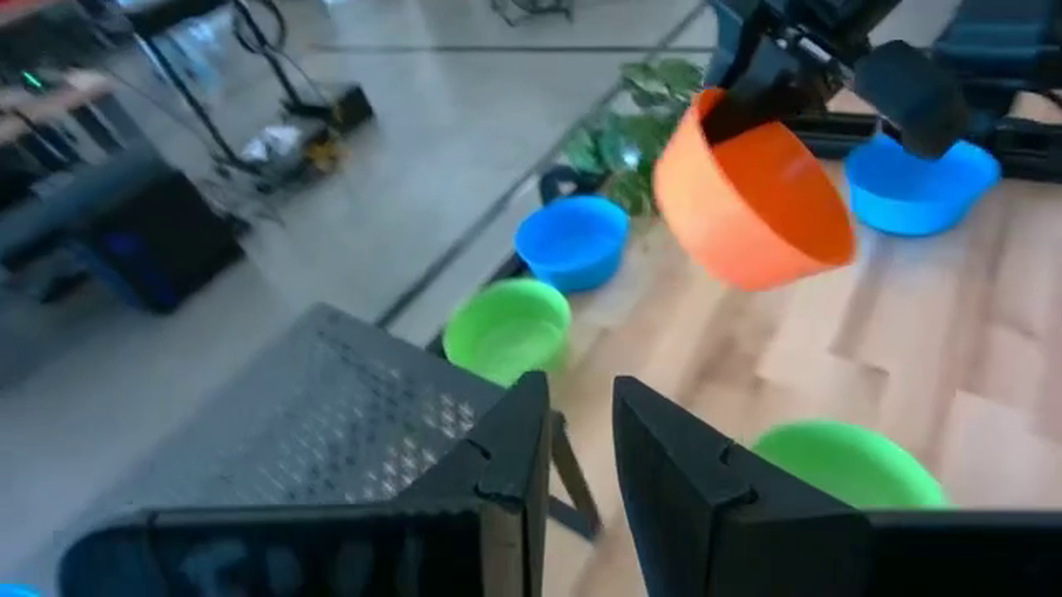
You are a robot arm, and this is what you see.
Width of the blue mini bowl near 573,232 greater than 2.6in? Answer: yes
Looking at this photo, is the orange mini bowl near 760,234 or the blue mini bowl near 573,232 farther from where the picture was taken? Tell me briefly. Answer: The blue mini bowl lies farther out.
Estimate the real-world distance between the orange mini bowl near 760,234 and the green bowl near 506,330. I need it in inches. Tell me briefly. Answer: Approximately 12.9in.
